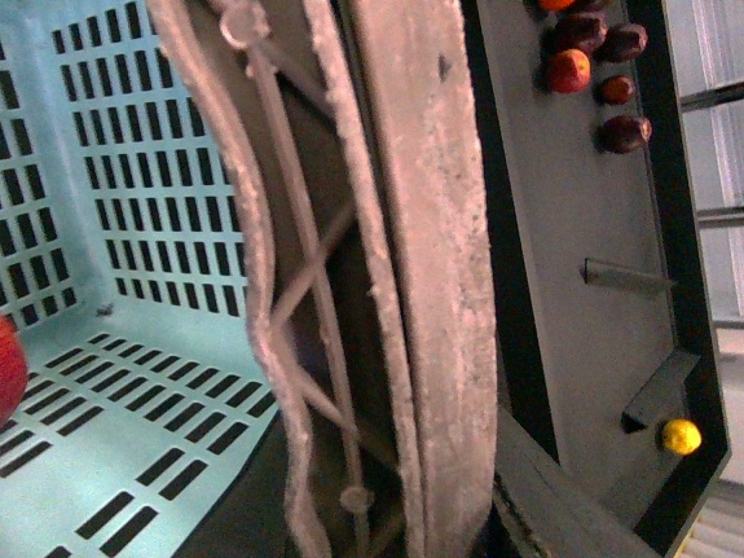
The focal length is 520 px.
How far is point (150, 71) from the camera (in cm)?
28.0
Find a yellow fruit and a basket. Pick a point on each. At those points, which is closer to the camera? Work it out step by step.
Yellow fruit: pixel (682, 435), depth ≈ 107.5 cm
Basket: pixel (75, 205), depth ≈ 33.6 cm
Depths: 33.6 < 107.5
Closer: basket
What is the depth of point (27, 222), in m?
0.317
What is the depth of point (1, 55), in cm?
29.8
